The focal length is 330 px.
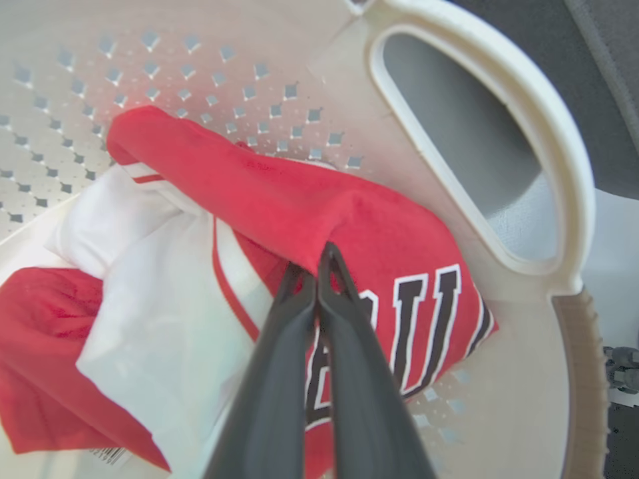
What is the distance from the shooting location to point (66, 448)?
0.165 meters

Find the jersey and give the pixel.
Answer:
(367, 220)

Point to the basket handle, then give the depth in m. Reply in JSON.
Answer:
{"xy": [566, 167], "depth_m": 0.079}

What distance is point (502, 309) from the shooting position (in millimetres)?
119

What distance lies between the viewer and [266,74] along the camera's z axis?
11.2 cm

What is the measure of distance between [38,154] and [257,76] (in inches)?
3.98

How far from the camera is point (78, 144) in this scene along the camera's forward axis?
14.3 cm

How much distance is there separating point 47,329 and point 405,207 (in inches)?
6.86

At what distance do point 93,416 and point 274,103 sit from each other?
0.543 ft

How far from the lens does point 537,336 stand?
0.372ft

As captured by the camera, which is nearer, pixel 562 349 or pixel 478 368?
pixel 562 349

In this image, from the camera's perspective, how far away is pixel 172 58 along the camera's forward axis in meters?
0.114

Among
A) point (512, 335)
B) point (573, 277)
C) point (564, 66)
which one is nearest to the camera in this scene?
point (573, 277)

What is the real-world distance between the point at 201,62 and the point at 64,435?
194 millimetres

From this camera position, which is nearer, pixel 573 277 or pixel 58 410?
pixel 573 277

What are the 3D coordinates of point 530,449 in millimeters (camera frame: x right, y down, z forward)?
(75, 75, 113)

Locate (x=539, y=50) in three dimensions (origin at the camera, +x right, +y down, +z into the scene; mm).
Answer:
(165, -142, 230)

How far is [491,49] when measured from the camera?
72mm

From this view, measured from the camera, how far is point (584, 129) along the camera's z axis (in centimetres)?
24.2
